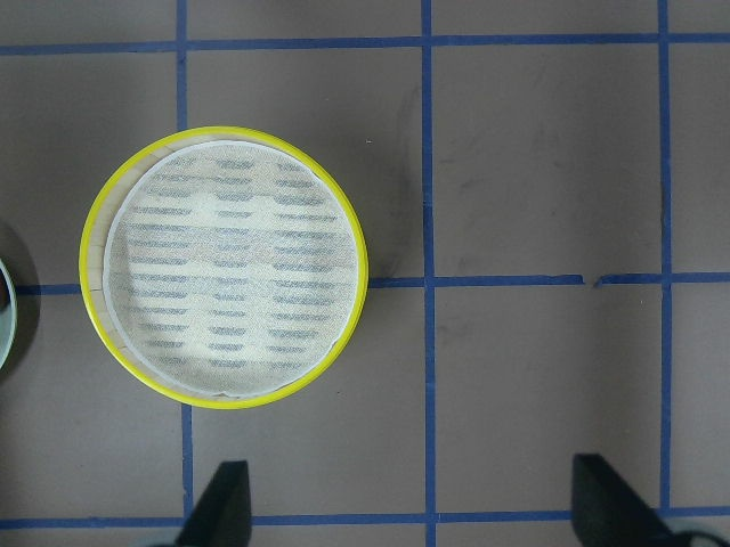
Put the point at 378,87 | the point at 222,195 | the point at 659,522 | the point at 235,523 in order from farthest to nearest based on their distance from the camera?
the point at 378,87 > the point at 222,195 > the point at 235,523 > the point at 659,522

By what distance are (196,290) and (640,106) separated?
0.46 m

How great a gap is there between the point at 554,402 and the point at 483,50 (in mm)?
360

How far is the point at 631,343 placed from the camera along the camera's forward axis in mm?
531

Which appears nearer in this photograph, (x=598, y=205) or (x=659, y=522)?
(x=659, y=522)

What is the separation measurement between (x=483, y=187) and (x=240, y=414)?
334 millimetres

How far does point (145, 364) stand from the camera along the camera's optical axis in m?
0.44

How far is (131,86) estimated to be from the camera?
20.57 inches

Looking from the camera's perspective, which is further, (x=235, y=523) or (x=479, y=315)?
(x=479, y=315)

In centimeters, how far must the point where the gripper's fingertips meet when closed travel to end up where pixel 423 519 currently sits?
42.4

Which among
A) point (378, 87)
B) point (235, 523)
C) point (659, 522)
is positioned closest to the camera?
point (659, 522)

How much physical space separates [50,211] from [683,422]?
67.3 centimetres

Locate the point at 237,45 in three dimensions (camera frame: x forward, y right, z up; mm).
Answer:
(522, -133, 223)

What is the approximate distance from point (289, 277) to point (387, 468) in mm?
232

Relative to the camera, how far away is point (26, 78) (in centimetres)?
52.2

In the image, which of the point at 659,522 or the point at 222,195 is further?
the point at 222,195

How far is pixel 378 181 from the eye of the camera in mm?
525

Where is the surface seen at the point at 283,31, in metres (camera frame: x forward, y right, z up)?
(0.522, -0.088, 0.237)

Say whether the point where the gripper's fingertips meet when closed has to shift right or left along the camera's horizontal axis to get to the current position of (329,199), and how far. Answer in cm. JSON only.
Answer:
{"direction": "left", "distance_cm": 4.6}

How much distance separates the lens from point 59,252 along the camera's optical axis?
20.71 inches

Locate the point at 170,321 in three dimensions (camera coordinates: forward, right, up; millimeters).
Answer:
(439, -168, -43)

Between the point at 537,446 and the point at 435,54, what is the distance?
16.01 inches

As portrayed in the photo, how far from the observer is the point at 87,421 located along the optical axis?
530 mm

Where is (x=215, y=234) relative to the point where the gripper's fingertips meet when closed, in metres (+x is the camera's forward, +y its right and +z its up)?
(0.278, -0.141, 0.090)

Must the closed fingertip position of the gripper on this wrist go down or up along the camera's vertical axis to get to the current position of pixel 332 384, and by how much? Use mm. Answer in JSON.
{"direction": "down", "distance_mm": 55}

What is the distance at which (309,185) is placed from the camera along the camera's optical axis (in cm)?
43.1

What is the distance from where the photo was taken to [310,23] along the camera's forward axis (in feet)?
1.71
